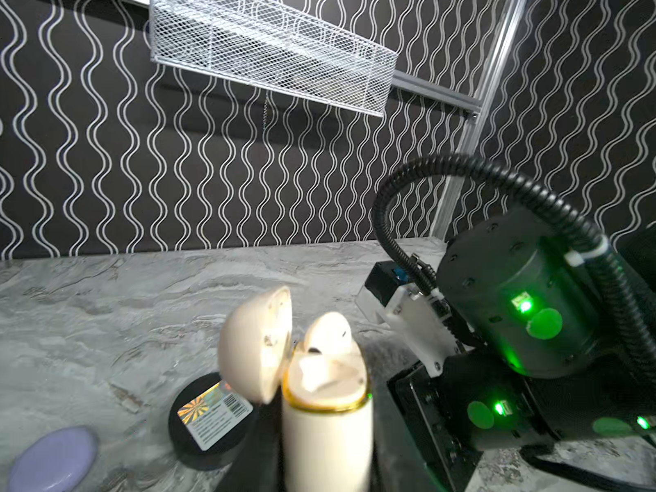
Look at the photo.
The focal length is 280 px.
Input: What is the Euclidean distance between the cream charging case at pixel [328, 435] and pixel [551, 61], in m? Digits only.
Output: 0.969
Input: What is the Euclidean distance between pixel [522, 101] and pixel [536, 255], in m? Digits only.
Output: 0.855
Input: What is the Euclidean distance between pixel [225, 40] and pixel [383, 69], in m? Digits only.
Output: 0.280
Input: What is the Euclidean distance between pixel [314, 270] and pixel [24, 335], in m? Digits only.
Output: 0.420
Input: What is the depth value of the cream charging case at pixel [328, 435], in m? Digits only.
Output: 0.061
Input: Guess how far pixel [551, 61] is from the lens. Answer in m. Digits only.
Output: 0.677
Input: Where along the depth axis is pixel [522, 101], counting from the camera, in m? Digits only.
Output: 0.742
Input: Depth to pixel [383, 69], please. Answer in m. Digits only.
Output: 0.499
